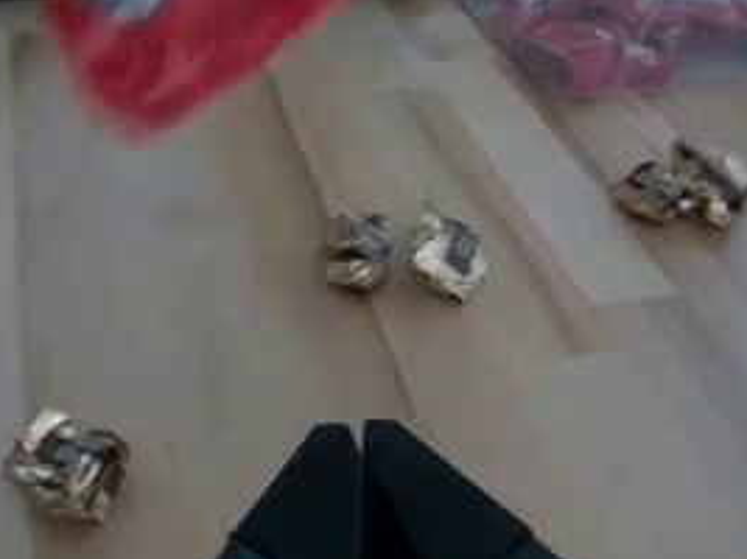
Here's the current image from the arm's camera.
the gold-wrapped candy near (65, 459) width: 4cm.
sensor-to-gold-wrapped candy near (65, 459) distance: 29cm.
